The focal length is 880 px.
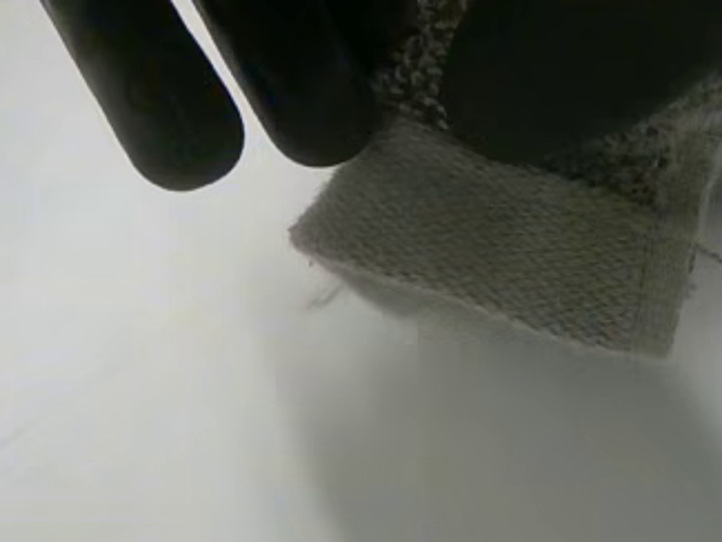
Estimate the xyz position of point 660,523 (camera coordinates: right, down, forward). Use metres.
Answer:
(0.069, 0.058, 0.203)

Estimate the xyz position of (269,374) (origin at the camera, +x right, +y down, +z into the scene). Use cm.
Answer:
(-2.8, 3.2, 28.2)

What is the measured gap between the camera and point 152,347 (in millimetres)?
316

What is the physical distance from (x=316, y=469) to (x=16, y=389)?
144 millimetres

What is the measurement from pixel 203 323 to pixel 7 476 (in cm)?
8.6

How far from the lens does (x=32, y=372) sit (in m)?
0.342

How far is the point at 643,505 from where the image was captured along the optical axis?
8.13 inches

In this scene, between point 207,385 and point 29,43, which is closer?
point 207,385

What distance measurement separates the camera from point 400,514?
23.6 cm

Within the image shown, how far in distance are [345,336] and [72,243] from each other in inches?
6.16

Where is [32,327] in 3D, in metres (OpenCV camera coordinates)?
(-0.129, 0.022, 0.357)

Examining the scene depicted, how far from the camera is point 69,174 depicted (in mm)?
406

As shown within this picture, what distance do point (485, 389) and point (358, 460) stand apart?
0.134 ft

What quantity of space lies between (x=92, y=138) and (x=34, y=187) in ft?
0.116

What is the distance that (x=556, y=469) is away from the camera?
0.723 ft

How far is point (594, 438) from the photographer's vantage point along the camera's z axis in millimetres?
219

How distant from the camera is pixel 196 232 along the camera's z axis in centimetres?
33.7

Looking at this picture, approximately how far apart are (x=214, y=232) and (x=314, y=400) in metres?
0.092

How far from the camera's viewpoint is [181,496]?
27.5 centimetres
